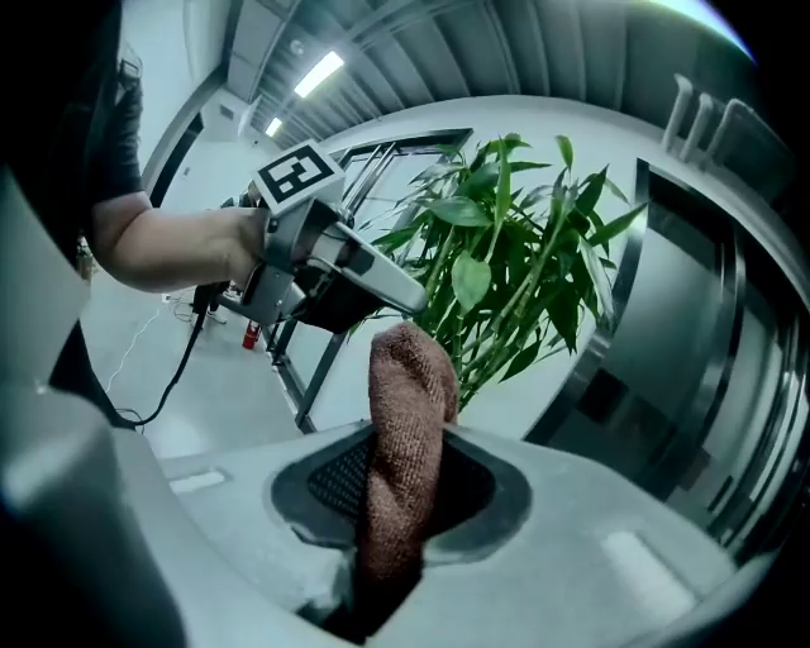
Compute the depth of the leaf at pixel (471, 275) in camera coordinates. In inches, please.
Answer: about 10.5 in
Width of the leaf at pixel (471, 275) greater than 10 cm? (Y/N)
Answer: N
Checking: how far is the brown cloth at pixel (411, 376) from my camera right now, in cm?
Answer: about 9.1 cm
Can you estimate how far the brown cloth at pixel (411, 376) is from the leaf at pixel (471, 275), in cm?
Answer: about 22.1 cm
